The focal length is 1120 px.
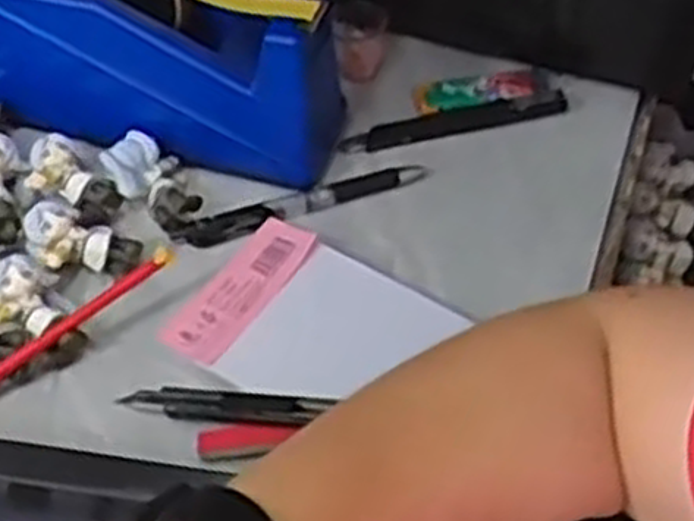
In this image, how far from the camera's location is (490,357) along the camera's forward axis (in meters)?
0.38

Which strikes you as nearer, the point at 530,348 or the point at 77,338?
the point at 530,348

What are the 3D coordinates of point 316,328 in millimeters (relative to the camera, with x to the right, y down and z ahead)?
(-15, 32, 532)

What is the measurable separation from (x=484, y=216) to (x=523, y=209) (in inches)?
0.80

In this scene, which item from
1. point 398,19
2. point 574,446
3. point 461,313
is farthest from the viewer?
point 398,19

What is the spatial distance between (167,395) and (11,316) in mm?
88

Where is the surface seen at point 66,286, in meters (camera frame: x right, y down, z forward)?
(-0.143, 0.013, 0.569)

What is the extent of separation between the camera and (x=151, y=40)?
22.04 inches

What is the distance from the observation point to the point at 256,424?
50.0cm

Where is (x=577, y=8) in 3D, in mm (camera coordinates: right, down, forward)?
(115, -126, 562)

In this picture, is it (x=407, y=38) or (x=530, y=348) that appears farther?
(x=407, y=38)

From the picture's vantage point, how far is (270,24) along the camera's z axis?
1.764 feet

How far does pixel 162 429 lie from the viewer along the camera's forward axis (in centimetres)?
51.6

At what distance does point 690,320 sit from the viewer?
0.38m

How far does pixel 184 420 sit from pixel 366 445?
0.700 ft

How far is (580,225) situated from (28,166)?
0.962ft

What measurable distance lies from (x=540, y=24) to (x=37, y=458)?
335mm

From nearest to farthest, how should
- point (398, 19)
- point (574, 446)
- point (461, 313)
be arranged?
point (574, 446), point (461, 313), point (398, 19)

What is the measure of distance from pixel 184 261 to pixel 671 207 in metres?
0.28

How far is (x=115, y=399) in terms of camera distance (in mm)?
530

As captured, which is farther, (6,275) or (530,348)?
(6,275)

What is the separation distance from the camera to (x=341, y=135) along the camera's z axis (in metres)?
0.61

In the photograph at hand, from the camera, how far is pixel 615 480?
0.38 meters
